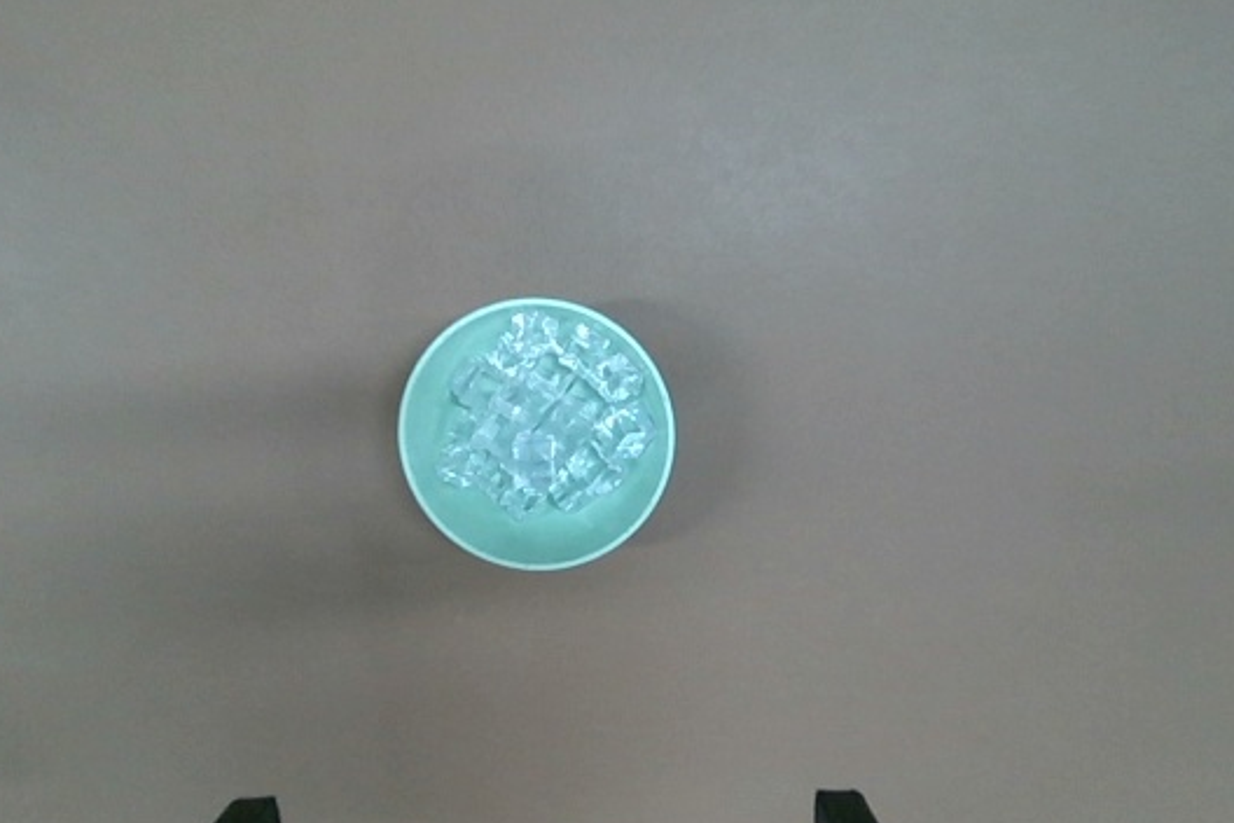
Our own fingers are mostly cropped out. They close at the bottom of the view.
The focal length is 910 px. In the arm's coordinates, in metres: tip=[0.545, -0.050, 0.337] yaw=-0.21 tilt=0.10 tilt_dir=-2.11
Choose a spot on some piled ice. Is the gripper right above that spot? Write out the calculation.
Piled ice: pixel (548, 431)
Spot straight below the gripper: (601, 466)
Gap right in the picture ≈ -0.027 m
Gap up in the picture ≈ 0.019 m
Picture right, in the arm's axes = (cos(yaw), sin(yaw)) = (cos(-0.21), sin(-0.21)) = (0.978, -0.208)
Picture up, in the arm's axes = (-sin(yaw), cos(yaw)) = (0.208, 0.978)
Move = gap right · picture right + gap up · picture up = -0.027 · (0.978, -0.208) + 0.019 · (0.208, 0.978) = (-0.022, 0.024) m
Target = tip + move = (0.545, -0.050) + (-0.022, 0.024) = (0.523, -0.026) m
Distance to move = √((-0.022)² + 0.024²) = 0.033 m
Lined up (within 0.02 m)? 0.033 ≥ 0.02, so no
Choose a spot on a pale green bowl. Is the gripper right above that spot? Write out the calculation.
Pale green bowl: pixel (548, 541)
Spot straight below the gripper: (601, 466)
Gap right in the picture ≈ -0.028 m
Gap up in the picture ≈ -0.038 m
Picture right, in the arm's axes = (cos(yaw), sin(yaw)) = (cos(-0.21), sin(-0.21)) = (0.978, -0.208)
Picture up, in the arm's axes = (-sin(yaw), cos(yaw)) = (0.208, 0.978)
Move = gap right · picture right + gap up · picture up = -0.028 · (0.978, -0.208) + (-0.038) · (0.208, 0.978) = (-0.035, -0.031) m
Target = tip + move = (0.545, -0.050) + (-0.035, -0.031) = (0.510, -0.081) m
Distance to move = √((-0.035)² + (-0.031)²) = 0.047 m
Lined up (within 0.02 m)? 0.047 ≥ 0.02, so no
